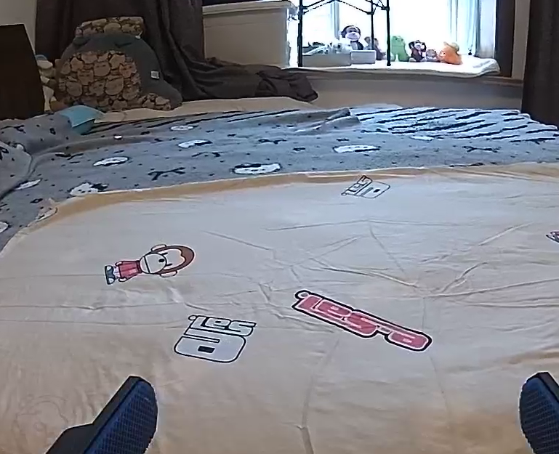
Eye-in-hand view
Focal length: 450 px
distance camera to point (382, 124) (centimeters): 125
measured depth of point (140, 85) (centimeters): 171
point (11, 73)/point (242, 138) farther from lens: point (11, 73)
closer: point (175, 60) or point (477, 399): point (477, 399)
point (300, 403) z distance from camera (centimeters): 31
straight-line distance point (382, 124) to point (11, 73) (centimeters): 140
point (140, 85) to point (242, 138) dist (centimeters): 84
